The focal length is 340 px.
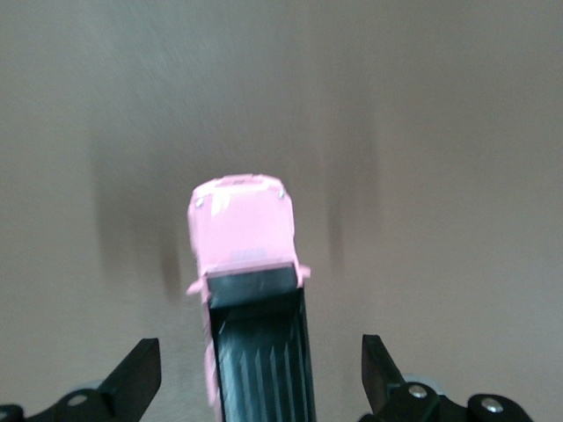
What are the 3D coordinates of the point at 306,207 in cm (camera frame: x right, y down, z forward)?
(1.3, -0.4, 19.9)

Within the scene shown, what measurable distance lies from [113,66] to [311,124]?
0.109 metres

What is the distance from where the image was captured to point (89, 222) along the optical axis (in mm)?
176

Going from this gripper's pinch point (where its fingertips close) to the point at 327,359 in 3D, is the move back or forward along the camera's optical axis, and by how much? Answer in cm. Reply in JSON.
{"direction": "forward", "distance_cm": 4.3}

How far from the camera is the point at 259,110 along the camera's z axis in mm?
191

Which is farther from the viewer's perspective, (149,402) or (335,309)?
(335,309)

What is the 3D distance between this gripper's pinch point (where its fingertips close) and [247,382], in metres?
0.029

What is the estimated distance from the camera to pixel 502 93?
0.222m

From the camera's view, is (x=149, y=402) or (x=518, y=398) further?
(x=518, y=398)

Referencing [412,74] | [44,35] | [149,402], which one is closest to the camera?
[149,402]

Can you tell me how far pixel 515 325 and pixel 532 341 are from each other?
0.065 feet

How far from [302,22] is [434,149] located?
0.111 metres

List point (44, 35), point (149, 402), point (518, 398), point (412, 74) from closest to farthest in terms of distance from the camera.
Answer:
1. point (149, 402)
2. point (44, 35)
3. point (412, 74)
4. point (518, 398)

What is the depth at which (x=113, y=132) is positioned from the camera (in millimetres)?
176

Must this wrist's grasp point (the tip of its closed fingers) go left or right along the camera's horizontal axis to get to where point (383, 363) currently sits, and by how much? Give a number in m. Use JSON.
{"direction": "right", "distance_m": 0.047}

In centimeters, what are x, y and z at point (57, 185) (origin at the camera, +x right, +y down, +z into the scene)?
(-11.5, -1.5, 17.2)

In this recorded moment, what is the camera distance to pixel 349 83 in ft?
0.658

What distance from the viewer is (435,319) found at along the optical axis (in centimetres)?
22.1

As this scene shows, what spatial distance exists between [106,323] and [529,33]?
316mm

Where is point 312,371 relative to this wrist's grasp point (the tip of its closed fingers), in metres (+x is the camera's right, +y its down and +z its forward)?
(0.028, 0.033, 0.042)

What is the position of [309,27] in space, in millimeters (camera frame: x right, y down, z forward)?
(14, -107, 194)

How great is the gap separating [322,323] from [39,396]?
156mm

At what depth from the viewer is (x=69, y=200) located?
0.173 meters

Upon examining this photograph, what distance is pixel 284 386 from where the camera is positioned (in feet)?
0.456

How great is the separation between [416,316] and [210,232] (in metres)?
0.147

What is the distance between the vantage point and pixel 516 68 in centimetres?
22.3

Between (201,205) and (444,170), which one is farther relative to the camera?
(444,170)
